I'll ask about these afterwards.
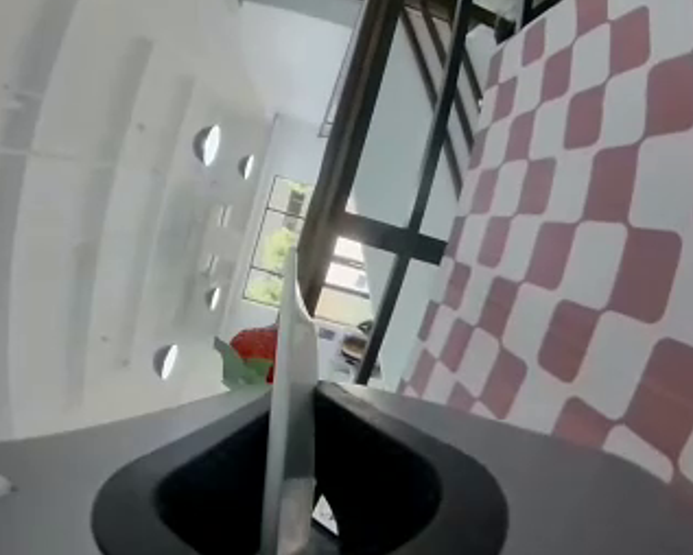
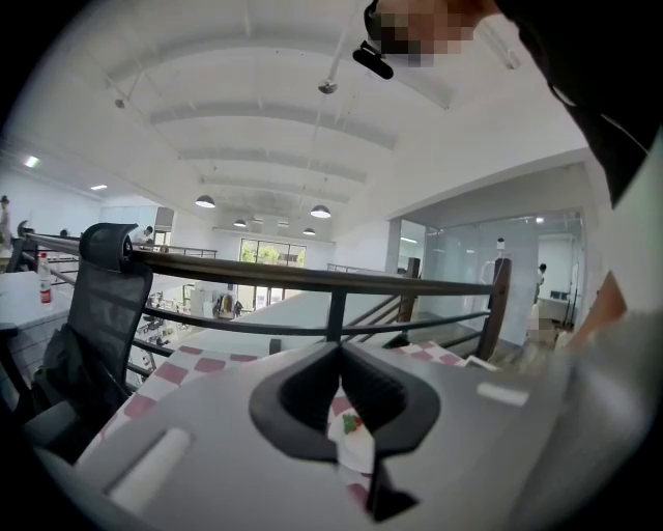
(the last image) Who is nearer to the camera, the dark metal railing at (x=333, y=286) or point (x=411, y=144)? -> It's the dark metal railing at (x=333, y=286).
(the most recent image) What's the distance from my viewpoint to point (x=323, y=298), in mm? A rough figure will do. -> Maybe 2054 mm.
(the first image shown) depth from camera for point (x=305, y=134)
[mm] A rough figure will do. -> Somewhere near 5521 mm.
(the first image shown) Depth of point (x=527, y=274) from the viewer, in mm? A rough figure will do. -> 437 mm from the camera.
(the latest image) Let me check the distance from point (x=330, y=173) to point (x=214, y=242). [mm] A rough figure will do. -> It comes to 4488 mm.
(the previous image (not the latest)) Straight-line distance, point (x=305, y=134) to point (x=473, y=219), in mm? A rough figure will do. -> Just about 5582 mm.
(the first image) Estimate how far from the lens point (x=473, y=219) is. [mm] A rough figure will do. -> That's 604 mm.
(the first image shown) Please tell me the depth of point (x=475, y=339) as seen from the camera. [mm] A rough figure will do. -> It's about 526 mm away.
